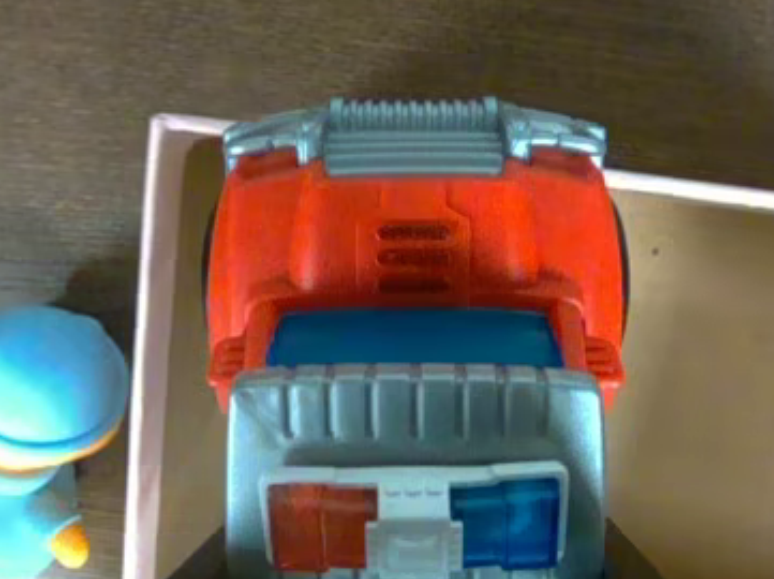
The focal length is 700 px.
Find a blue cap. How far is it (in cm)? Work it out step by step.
Position in the image: (35, 380)
Edges: (21, 310), (46, 460)
Span in pixels = sqrt((46 - 21)^2 + (460 - 310)^2) = 152 px
Actual span: about 4.5 cm
Depth = focal length * actual span / span in pixels = 700 * 4.5 / 152 = 20.7 cm
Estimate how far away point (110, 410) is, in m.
0.217
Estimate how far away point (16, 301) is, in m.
0.242
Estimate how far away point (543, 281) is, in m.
0.088
